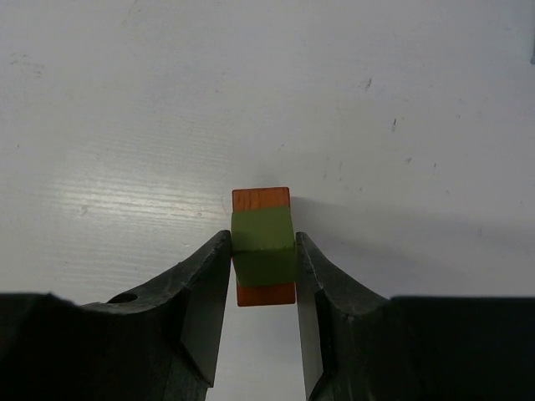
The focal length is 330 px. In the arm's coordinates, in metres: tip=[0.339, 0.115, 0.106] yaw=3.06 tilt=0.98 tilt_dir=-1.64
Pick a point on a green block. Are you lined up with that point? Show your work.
Green block: pixel (262, 232)
Where the gripper would land if it went straight down: (262, 240)
Gap right in the picture ~ 0.000 m
Gap up in the picture ~ 0.004 m
Picture right, in the arm's axes = (cos(yaw), sin(yaw)) = (cos(3.06), sin(3.06)) = (-0.997, 0.082)
Picture up, in the arm's axes = (-sin(yaw), cos(yaw)) = (-0.082, -0.997)
Move = gap right * picture right + gap up * picture up = 0.000 * (-0.997, 0.082) + 0.004 * (-0.082, -0.997) = (0.000, -0.004) m
New position = tip + move = (0.339, 0.115) + (0.000, -0.004) = (0.339, 0.111) m
Length of the move = sqrt(0.000**2 + (-0.004)**2) = 0.004 m
Lined up (within 0.02 m)? 0.004 < 0.02, so yes
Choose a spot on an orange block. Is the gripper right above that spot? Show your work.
Orange block: pixel (261, 199)
Where the gripper would land if it went straight down: (262, 240)
Gap right in the picture ~ -0.002 m
Gap up in the picture ~ 0.020 m
Picture right, in the arm's axes = (cos(yaw), sin(yaw)) = (cos(3.06), sin(3.06)) = (-0.997, 0.082)
Picture up, in the arm's axes = (-sin(yaw), cos(yaw)) = (-0.082, -0.997)
Move = gap right * picture right + gap up * picture up = -0.002 * (-0.997, 0.082) + 0.020 * (-0.082, -0.997) = (0.000, -0.020) m
New position = tip + move = (0.339, 0.115) + (0.000, -0.020) = (0.339, 0.095) m
Length of the move = sqrt(0.000**2 + (-0.020)**2) = 0.02000 m
Lined up (within 0.02 m)? 0.02000 >= 0.02, so no
